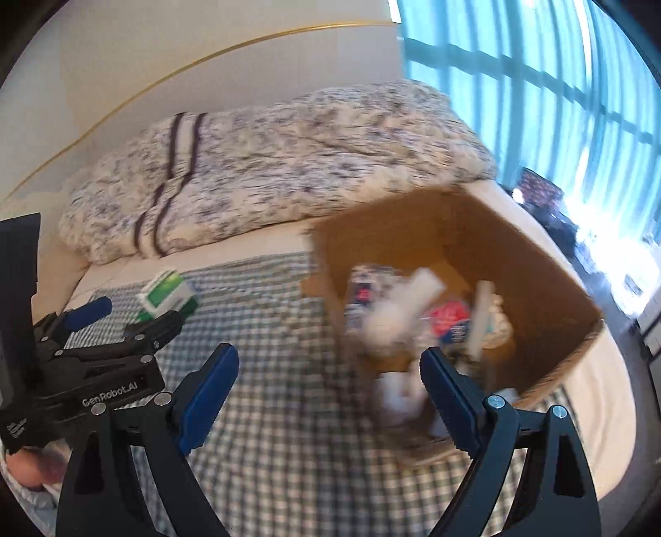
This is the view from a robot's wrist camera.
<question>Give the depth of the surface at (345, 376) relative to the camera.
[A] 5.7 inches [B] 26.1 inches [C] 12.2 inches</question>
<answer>[C]</answer>
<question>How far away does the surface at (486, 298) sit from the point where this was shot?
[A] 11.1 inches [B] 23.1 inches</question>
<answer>[A]</answer>
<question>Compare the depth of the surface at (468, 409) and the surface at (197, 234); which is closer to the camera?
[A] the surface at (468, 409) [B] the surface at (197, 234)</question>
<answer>[A]</answer>
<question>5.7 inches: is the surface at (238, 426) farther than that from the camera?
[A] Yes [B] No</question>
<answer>[A]</answer>
